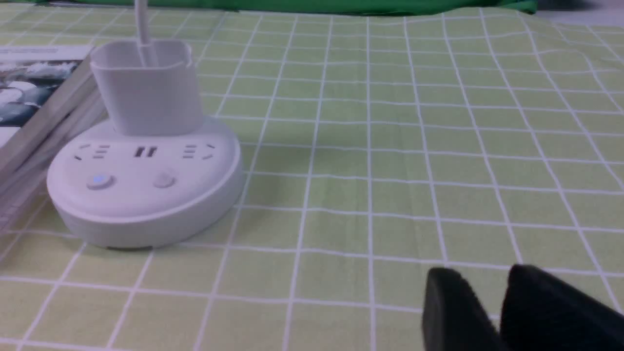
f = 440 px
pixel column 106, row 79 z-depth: 313 millimetres.
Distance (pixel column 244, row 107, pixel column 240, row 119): 23 millimetres.
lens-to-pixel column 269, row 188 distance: 349 millimetres.
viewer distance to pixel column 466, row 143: 407 millimetres.
